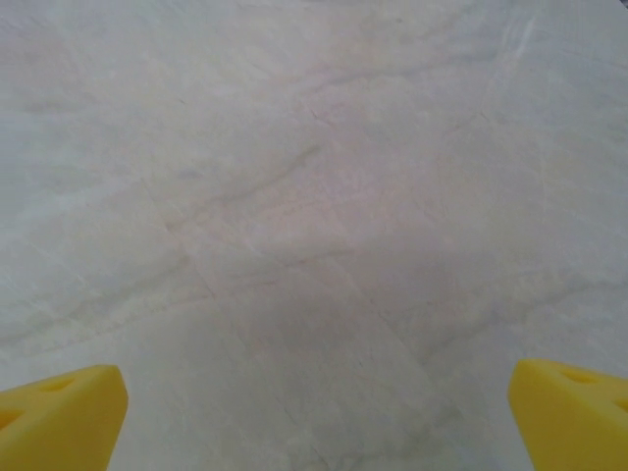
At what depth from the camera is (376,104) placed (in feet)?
0.780

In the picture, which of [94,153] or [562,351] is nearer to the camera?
[562,351]

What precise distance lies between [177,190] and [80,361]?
95mm

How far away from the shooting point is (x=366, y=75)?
0.252 meters

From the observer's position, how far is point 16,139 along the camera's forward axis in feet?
0.768

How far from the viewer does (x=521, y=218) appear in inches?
7.64

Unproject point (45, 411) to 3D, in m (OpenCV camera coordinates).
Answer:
(-0.047, 0.031, 0.068)

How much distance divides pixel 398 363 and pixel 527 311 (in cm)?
6.3

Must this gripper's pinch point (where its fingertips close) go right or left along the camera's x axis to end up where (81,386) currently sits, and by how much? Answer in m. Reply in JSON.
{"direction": "left", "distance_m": 0.048}

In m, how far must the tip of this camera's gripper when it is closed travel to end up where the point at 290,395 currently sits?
0.071

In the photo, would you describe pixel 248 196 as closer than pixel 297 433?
No

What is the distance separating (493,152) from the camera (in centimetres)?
21.6

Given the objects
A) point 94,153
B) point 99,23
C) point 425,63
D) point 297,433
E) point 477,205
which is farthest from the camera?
point 99,23

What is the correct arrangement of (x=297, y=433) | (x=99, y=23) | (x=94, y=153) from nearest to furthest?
1. (x=297, y=433)
2. (x=94, y=153)
3. (x=99, y=23)

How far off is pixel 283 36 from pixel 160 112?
0.105 metres

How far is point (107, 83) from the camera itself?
25.7 cm

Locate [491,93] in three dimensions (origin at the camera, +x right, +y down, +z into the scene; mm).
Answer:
(113, -89, 239)

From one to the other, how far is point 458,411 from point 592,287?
8.7 cm

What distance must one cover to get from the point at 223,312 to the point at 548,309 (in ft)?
0.477

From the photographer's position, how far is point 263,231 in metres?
0.196

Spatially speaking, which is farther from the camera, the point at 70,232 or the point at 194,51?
the point at 194,51

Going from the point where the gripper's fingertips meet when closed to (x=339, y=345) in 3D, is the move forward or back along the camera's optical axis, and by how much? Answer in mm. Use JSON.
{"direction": "forward", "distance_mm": 73}

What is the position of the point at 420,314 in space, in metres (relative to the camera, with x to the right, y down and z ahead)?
(0.049, 0.035, 0.171)

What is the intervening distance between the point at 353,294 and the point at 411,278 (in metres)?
0.029

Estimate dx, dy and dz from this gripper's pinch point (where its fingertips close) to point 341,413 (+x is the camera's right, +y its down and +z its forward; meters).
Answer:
(0.011, 0.035, 0.060)

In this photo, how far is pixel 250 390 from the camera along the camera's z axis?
0.158 metres

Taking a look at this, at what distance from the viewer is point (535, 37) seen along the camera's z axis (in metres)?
0.265
